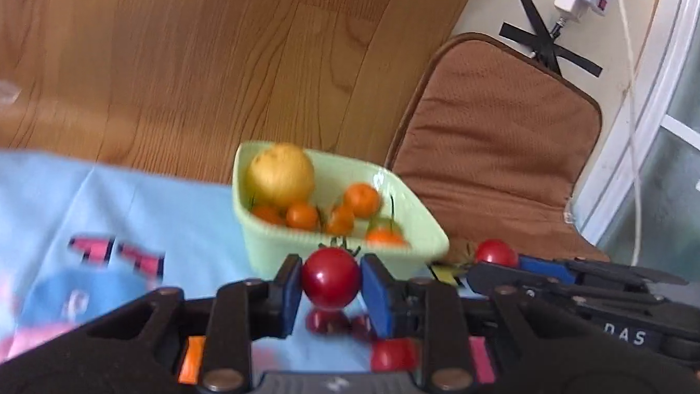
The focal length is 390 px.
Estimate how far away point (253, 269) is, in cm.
28.6
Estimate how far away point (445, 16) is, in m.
0.397
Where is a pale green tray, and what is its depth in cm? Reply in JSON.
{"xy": [271, 244], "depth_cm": 25.8}
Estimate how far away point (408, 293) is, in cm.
11.4
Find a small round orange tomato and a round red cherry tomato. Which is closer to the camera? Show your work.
Small round orange tomato: at (363, 200), depth ~ 39.7 cm
Round red cherry tomato: at (331, 277), depth ~ 14.3 cm
Comparison: 14.3 < 39.7
Closer: round red cherry tomato
